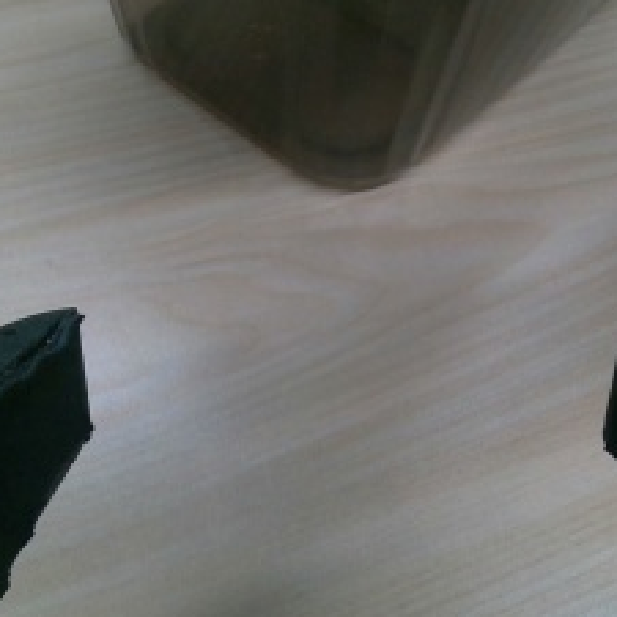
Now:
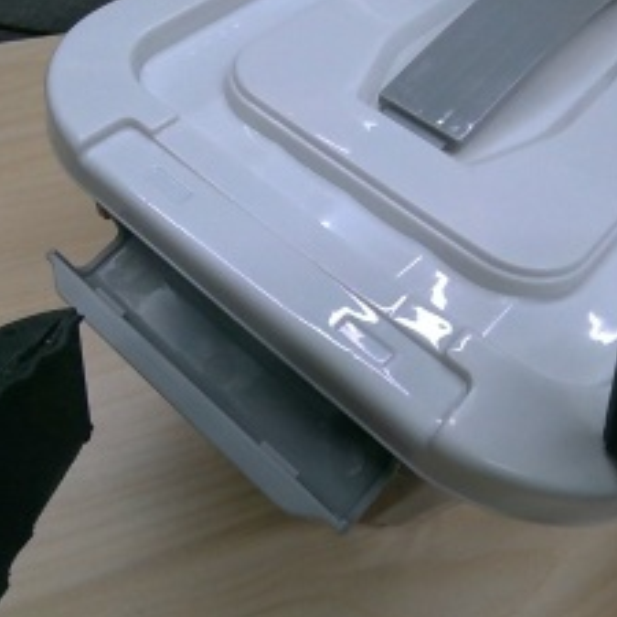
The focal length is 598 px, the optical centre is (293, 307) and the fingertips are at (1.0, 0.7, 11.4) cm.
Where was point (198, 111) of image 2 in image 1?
out of view
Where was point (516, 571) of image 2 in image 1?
[498, 240]
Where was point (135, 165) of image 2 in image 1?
out of view
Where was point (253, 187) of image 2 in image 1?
out of view
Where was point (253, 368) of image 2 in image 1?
out of view
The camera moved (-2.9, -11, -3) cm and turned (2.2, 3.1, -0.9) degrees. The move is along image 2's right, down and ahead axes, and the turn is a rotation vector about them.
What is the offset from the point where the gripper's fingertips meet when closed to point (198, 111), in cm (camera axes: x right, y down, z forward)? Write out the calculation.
Same point in image 1: out of view, so can't triangulate
Estimated depth ≈ 14.2 cm
Right of the camera = (x - centre x) × depth / focal length = (198 - 293) × 14.2 / 598 = -2.3 cm
Down from the camera = (y - centre y) × depth / focal length = (111 - 307) × 14.2 / 598 = -4.7 cm
Offset = (right, down, depth) - fingertips = (-2.3, -4.7, 14.2) - (1.0, 0.7, 11.4) = (-3.3, -5.4, 2.8) cm
Would closing now pinch that exact spot? no
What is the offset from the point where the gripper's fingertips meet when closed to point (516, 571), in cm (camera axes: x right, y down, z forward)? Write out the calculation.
Same point in image 1: (498, 240)
Lens distortion: small
Corrected for the turn = (498, 240) rotated by (-2.2, -3.1, 0.9) degrees = (463, 267)
Parallax in y = 267 - 571 = -304 px
Pixels from centre = 267 - 307 = -40 px
Depth = (focal length × move down - pixels from centre × move ahead) / parallax = (598 × (-11) - (-40) × (-3)) / (-304) = (-6578 - 120) / (-304) = -6698 / (-304) = 22.0 cm
Right of the camera = (x - centre x) × depth / focal length = (516 - 293) × 22.0 / 598 = 8.2 cm
Down from the camera = (y - centre y) × depth / focal length = (571 - 307) × 22.0 / 598 = 9.7 cm
Offset = (right, down, depth) - fingertips = (8.2, 9.7, 22.0) - (1.0, 0.7, 11.4) = (7.2, 9.0, 10.6) cm
Would closing now pinch that exact spot? no
